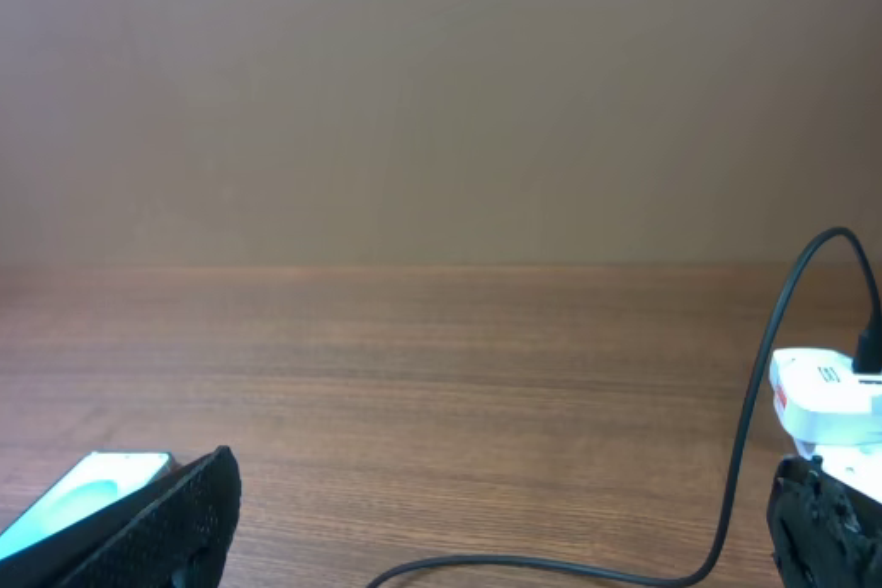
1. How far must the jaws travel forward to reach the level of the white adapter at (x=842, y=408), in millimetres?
174 millimetres.
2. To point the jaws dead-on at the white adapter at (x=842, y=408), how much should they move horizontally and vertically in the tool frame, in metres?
Right by 0.184 metres, then down by 0.118 metres.
